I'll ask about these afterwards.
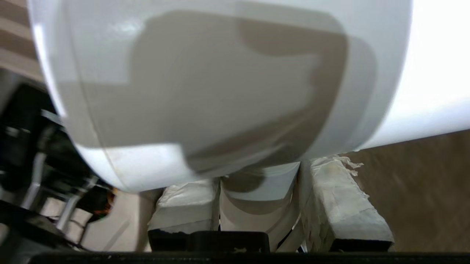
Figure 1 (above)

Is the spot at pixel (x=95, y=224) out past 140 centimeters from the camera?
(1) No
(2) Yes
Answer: (1)
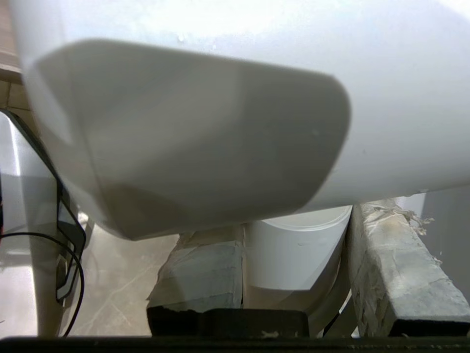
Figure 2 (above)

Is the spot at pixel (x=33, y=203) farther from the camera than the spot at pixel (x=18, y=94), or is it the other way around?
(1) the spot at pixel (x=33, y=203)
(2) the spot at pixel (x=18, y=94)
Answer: (2)
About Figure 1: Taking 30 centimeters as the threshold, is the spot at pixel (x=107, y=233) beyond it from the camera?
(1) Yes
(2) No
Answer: (1)
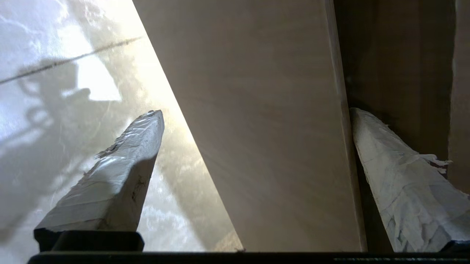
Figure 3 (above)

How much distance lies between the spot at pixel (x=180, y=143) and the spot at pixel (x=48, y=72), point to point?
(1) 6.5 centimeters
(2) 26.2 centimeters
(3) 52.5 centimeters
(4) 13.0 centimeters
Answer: (2)
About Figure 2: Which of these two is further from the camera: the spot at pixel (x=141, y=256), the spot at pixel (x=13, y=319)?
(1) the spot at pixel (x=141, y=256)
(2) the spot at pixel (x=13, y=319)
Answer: (1)
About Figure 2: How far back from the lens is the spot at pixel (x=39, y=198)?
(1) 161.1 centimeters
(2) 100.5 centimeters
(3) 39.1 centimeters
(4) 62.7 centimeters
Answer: (4)
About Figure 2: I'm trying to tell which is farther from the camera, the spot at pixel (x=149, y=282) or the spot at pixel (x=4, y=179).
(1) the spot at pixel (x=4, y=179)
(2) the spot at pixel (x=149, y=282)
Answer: (2)
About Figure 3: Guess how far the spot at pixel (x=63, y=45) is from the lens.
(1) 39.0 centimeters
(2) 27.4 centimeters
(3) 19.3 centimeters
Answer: (1)
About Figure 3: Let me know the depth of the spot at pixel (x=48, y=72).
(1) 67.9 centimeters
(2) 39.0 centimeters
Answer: (2)
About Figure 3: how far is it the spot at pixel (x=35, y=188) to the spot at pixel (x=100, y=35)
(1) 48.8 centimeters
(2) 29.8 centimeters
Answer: (2)
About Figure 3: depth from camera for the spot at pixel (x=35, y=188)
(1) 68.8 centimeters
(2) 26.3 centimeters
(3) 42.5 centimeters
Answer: (3)
